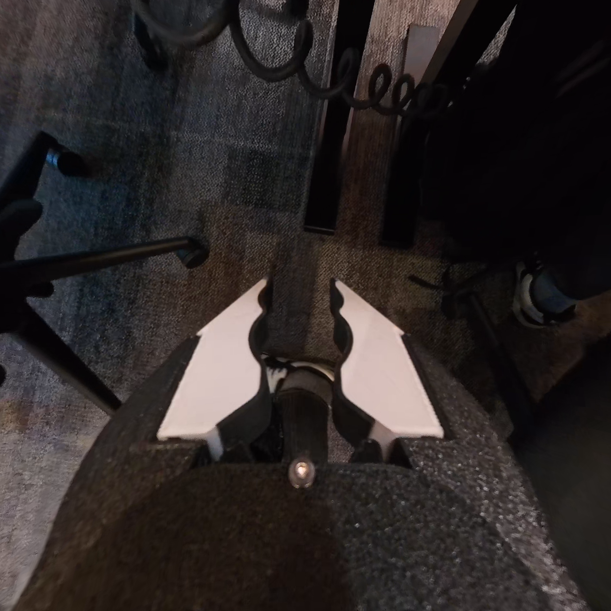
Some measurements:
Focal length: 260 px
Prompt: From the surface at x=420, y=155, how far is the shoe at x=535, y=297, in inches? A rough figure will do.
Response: 16

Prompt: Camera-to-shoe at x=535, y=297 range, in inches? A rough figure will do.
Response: 22

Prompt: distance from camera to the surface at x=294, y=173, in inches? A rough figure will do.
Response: 25

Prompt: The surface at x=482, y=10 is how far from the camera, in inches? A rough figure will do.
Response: 14

